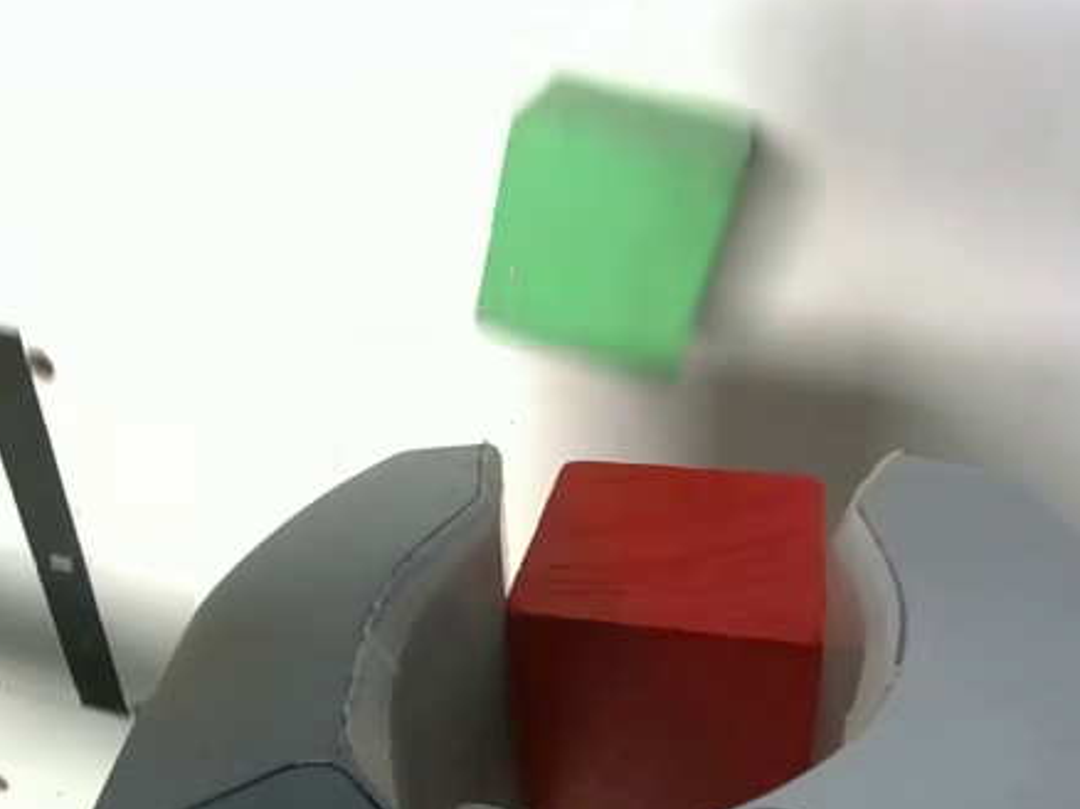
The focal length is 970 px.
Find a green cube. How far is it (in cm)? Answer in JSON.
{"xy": [617, 183], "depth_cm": 16.2}
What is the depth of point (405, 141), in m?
0.206
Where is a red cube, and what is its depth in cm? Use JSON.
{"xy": [666, 598], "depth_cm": 11.8}
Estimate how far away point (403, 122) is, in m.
0.204
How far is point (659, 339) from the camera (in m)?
0.175
